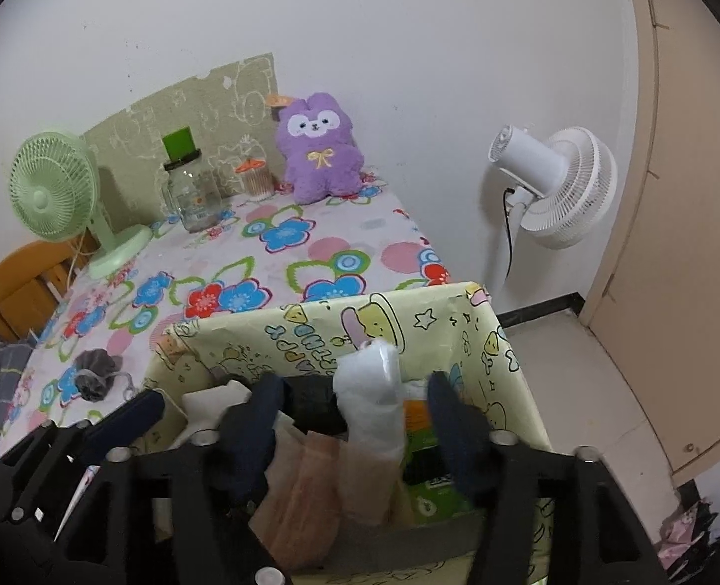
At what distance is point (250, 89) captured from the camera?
0.471m

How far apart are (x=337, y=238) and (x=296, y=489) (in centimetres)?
32.3

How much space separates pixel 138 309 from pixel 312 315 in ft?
1.103

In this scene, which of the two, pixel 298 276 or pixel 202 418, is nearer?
pixel 202 418

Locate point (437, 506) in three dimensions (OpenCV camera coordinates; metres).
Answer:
(0.040, 0.108, 0.125)

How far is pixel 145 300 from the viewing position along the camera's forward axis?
0.361 m

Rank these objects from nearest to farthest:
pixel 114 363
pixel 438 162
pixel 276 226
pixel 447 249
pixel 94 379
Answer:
pixel 94 379 → pixel 114 363 → pixel 276 226 → pixel 438 162 → pixel 447 249

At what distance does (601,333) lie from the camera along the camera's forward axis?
973mm

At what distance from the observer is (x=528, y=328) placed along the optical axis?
1.118m

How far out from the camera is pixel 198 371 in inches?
6.92

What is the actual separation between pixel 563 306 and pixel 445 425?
135.8cm

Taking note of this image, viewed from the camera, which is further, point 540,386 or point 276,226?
point 540,386

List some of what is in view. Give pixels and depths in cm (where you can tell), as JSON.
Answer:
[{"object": "green packet", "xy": [427, 437]}, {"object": "white fan", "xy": [554, 183], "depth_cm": 49.6}]

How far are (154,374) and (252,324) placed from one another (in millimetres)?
67

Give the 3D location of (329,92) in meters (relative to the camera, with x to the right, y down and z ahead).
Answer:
(-0.057, -0.392, 0.508)

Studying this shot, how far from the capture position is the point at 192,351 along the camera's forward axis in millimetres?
172

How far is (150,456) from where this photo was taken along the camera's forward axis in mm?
63

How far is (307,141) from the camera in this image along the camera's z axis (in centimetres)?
46.1
